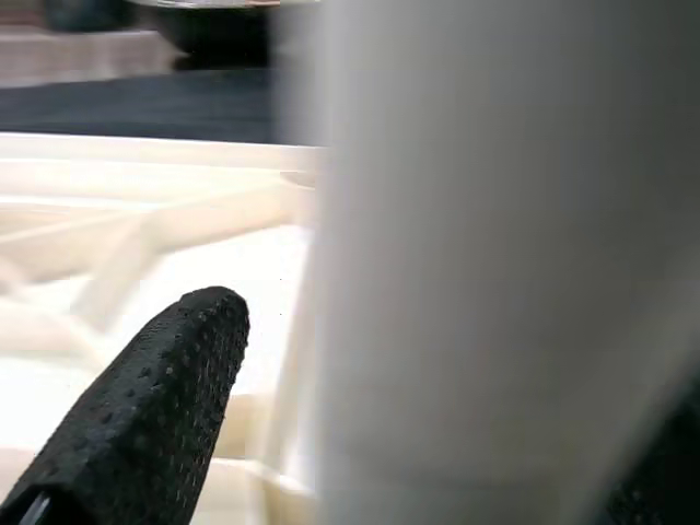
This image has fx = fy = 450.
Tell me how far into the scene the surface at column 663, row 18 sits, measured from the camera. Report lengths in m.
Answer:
0.06 m.
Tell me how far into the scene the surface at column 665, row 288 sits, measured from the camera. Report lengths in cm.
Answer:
8 cm.
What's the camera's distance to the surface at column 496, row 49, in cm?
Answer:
6 cm.
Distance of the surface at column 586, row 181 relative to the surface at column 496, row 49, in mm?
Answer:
24 mm.
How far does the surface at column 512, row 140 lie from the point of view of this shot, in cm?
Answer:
7 cm.
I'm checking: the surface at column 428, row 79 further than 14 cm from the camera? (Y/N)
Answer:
N.
